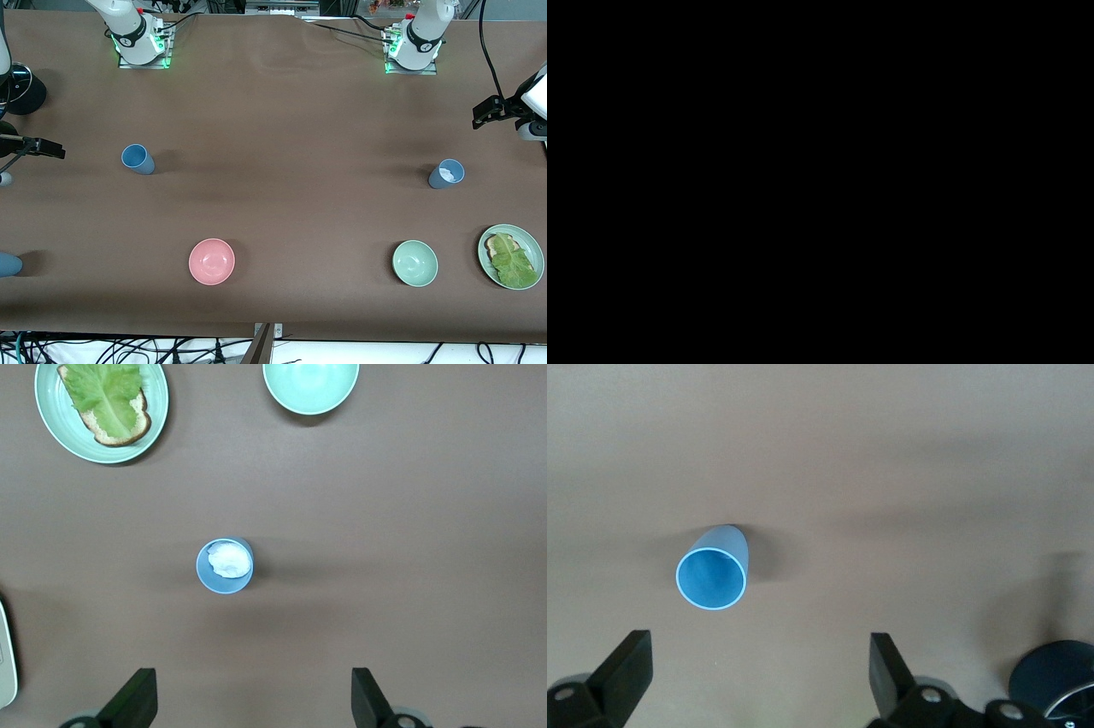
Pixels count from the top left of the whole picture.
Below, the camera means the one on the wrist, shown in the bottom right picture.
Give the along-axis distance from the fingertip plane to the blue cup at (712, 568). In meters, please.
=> approximately 0.325 m
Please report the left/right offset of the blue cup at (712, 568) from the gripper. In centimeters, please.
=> 8.7 cm to the left
